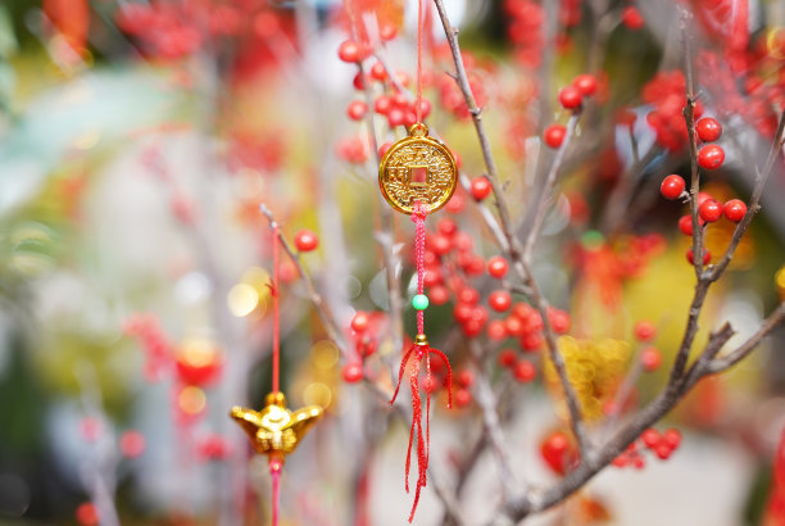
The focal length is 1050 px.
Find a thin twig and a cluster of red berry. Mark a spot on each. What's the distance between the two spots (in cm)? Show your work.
Thin twig: pixel (548, 190), depth ≈ 33.0 cm
Cluster of red berry: pixel (570, 104), depth ≈ 32.1 cm
Difference in the image plane ≈ 2.6 cm
Depth difference = 33.0 − 32.1 = 0.9 cm
Distance = √(difference in the image plane² + depth difference²) = √(2.6² + 0.9²) = 2.8 cm
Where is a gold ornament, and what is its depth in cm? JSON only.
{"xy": [276, 425], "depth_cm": 31.7}
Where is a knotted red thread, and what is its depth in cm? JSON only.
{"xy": [416, 366], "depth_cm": 29.3}
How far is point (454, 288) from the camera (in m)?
0.35
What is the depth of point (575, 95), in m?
0.32
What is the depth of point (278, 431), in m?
0.32
